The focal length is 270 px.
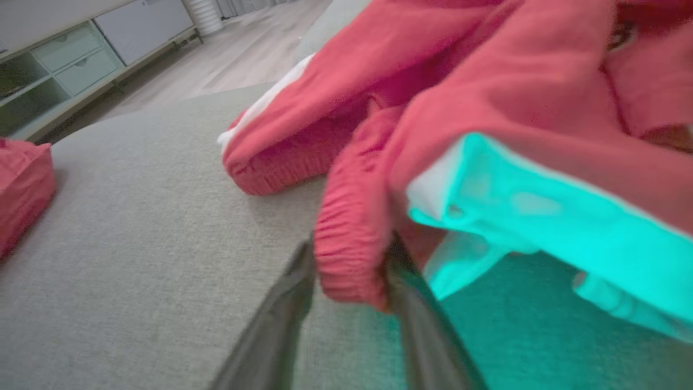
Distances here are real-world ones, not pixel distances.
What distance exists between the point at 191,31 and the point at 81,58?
1.152m

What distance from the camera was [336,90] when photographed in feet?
0.357

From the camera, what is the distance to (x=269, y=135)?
4.68 inches

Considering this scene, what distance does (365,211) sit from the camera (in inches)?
3.23

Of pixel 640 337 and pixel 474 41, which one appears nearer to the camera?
pixel 640 337

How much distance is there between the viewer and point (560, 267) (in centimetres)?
9.6

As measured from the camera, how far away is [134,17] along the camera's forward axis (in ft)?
6.084

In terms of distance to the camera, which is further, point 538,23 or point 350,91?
point 350,91

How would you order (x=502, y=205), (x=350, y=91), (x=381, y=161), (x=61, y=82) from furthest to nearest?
(x=61, y=82) > (x=350, y=91) > (x=381, y=161) > (x=502, y=205)

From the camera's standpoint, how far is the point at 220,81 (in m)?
1.599

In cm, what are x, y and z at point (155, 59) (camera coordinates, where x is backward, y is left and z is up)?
(-235.0, 174.2, 142.8)

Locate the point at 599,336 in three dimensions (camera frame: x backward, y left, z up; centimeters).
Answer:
(-8.1, -8.0, -3.8)

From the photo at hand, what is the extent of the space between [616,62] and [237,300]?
0.585 feet

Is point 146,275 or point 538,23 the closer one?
point 538,23

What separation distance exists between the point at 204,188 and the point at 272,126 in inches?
3.38

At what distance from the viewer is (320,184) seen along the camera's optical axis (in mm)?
150

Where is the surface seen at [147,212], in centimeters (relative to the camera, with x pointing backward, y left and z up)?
(-17.6, 13.4, 0.3)

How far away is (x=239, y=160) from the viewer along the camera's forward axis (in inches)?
5.09

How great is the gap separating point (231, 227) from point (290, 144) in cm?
5.8

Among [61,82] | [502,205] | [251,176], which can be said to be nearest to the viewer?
[502,205]

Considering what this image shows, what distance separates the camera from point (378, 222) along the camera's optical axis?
8.0 centimetres

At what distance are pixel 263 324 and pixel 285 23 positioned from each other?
2843mm

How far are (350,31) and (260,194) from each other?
3.64 inches
